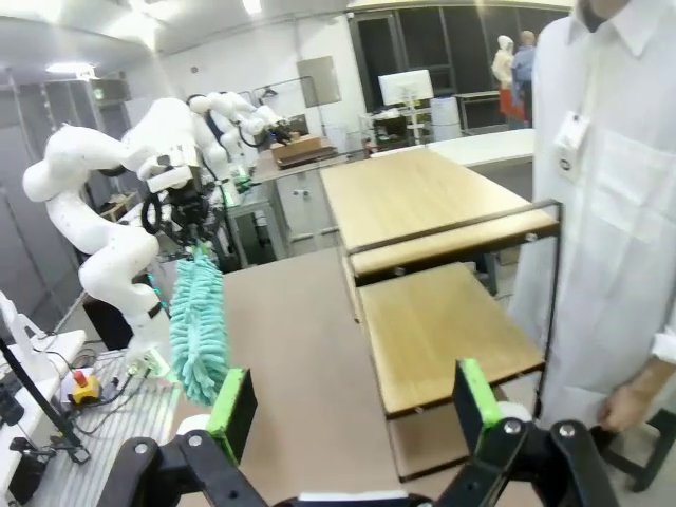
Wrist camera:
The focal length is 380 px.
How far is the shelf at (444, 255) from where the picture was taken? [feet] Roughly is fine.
1 ft
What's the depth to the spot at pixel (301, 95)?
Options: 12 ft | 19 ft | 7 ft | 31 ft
19 ft
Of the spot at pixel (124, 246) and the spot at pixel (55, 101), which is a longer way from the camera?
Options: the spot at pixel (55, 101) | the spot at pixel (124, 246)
the spot at pixel (55, 101)
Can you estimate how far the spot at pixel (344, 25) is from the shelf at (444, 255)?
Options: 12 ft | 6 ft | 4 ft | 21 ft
21 ft
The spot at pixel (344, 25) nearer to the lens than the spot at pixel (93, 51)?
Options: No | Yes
No
